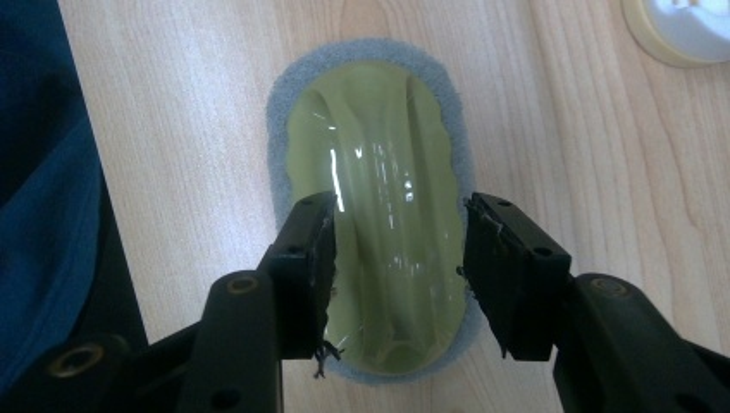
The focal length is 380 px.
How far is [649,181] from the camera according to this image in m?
0.173

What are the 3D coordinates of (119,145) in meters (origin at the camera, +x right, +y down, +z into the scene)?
(-0.107, -0.026, 0.162)

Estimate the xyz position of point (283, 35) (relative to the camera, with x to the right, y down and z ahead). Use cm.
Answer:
(-3.6, -7.5, 16.3)

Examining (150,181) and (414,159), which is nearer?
(414,159)

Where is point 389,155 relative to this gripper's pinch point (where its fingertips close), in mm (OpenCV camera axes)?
(-1, -23, 10)

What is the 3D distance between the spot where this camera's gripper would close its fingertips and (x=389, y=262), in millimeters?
19

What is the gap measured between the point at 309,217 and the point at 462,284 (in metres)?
0.078

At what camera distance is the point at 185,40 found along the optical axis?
0.530 ft

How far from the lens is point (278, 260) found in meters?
0.074

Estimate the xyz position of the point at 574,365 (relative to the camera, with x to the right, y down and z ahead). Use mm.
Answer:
(38, 29, 67)

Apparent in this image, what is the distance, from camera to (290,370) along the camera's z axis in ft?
0.554

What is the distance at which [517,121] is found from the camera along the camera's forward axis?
0.169 m

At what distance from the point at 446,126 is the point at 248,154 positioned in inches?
3.36

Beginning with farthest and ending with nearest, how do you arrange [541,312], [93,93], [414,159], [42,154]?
1. [42,154]
2. [93,93]
3. [414,159]
4. [541,312]

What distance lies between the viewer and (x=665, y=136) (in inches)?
6.79

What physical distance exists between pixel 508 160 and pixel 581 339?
117 mm

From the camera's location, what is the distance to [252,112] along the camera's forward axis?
0.164m

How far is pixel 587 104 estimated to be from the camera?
0.559ft

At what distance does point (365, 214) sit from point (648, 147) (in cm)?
14.2

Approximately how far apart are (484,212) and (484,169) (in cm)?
8.2

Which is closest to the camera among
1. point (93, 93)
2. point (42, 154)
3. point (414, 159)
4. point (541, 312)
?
point (541, 312)

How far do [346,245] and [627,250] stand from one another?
0.449 feet

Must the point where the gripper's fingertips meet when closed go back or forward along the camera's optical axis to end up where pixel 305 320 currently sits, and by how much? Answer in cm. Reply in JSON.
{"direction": "back", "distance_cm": 3.5}

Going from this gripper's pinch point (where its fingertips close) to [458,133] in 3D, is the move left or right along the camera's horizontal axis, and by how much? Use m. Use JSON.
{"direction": "right", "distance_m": 0.028}

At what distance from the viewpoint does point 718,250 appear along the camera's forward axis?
176mm

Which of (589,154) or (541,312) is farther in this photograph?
(589,154)

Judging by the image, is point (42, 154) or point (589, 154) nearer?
point (589, 154)
